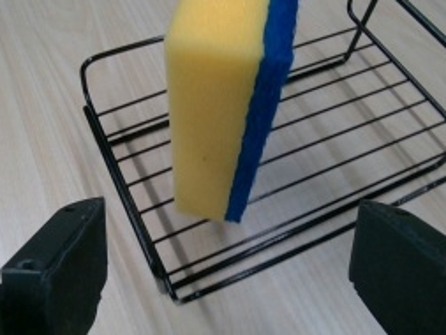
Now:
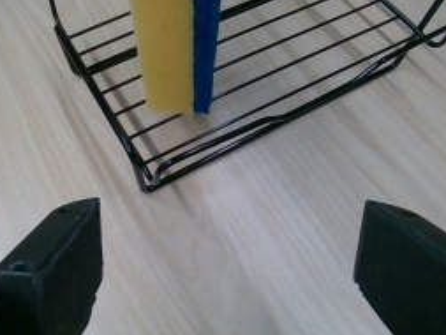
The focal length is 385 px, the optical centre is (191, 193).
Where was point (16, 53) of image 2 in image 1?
[44, 121]
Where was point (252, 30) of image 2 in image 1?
[297, 123]
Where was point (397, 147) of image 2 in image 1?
hidden
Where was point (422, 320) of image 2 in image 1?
on the gripper
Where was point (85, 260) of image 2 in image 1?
on the gripper
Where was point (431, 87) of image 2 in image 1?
out of view
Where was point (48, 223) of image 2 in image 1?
on the gripper
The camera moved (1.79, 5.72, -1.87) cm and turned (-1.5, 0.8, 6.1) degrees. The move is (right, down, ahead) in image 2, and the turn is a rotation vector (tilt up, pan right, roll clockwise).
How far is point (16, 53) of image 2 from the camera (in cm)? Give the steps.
Same point in image 1: (44, 121)
Lens distortion: small
Corrected for the turn = (44, 121) rotated by (1.5, -0.8, -6.1) degrees = (30, 127)
Parallax in y = 127 - 53 = 74 px
Pixels from centre = 127 - 193 = -66 px
Depth = (focal length * move down - pixels from centre * move ahead) / parallax = (385 * 5.72 - (-66) * (-1.87)) / 74 = (2202.2 - 123.42) / 74 = 2078.78 / 74 = 28.1 cm
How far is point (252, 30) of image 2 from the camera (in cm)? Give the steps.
Same point in image 1: (297, 123)
Lens distortion: small
Corrected for the turn = (297, 123) rotated by (1.5, -0.8, -6.1) degrees = (283, 102)
Parallax in y = 102 - 30 = 72 px
Pixels from centre = 102 - 193 = -91 px
Depth = (focal length * move down - pixels from centre * move ahead) / parallax = (385 * 5.72 - (-91) * (-1.87)) / 72 = (2202.2 - 170.17) / 72 = 2032.03 / 72 = 28.2 cm
